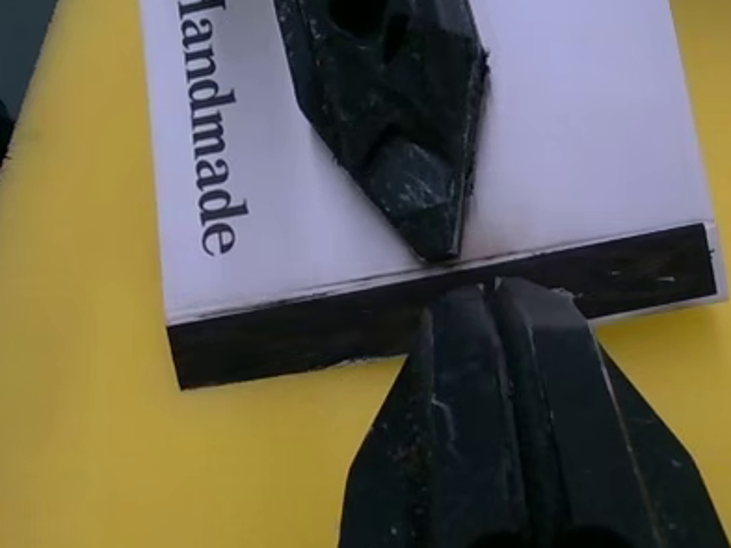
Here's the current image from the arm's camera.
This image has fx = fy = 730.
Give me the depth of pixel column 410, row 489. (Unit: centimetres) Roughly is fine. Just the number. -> 6
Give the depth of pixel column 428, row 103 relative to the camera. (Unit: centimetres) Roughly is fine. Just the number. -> 10
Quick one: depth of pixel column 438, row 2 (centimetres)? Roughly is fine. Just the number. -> 10
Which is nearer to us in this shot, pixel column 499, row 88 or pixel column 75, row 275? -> pixel column 499, row 88
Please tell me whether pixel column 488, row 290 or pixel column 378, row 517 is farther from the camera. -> pixel column 488, row 290
